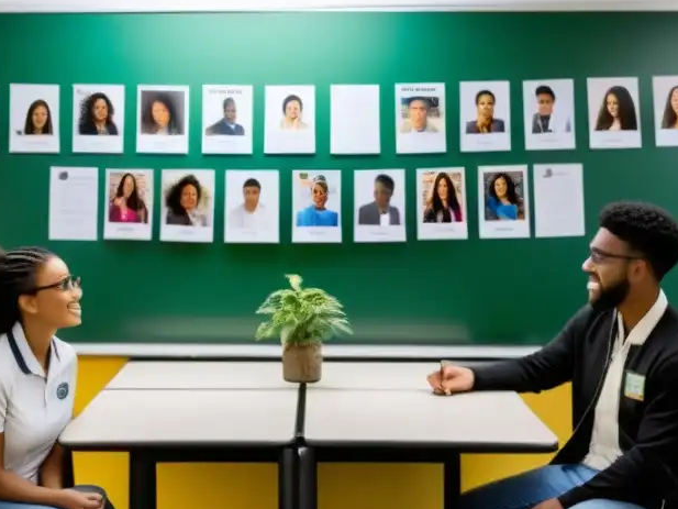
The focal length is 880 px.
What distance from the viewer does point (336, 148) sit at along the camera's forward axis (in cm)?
358

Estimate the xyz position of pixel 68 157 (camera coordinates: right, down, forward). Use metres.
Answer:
(-1.11, -0.40, 3.59)

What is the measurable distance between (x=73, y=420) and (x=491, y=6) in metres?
2.28

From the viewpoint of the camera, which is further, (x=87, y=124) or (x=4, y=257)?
(x=87, y=124)

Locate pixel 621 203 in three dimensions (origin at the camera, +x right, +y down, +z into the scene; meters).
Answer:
(0.86, -0.15, 2.71)

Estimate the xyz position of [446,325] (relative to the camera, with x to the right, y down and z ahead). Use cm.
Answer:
(44, 29, 362)

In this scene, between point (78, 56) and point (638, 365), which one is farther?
point (78, 56)

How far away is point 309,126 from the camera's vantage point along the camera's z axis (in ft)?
11.8

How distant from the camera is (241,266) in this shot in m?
3.61

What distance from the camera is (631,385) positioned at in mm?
2528

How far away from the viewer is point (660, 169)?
3607mm

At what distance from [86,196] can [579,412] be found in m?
2.09

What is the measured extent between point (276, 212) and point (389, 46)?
817 mm

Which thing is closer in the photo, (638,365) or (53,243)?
(638,365)

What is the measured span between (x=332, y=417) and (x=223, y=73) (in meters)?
1.63

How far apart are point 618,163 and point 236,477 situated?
80.0 inches

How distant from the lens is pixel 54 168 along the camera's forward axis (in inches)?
141

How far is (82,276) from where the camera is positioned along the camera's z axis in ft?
11.8

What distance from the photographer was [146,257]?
361 cm

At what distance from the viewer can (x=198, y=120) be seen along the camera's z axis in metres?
3.58

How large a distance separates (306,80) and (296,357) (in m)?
1.20
